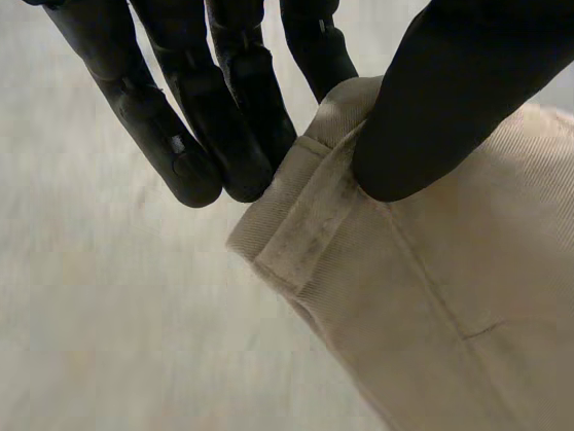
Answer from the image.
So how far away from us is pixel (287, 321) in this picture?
0.573 metres.
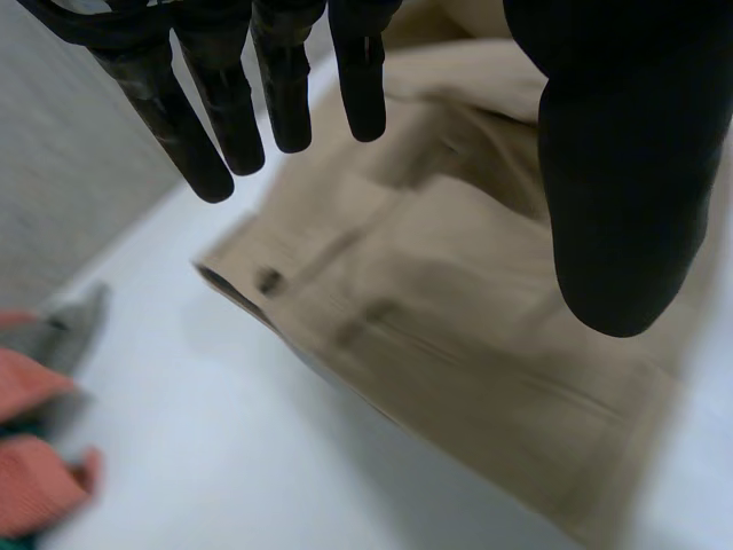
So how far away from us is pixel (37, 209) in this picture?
0.608 metres.
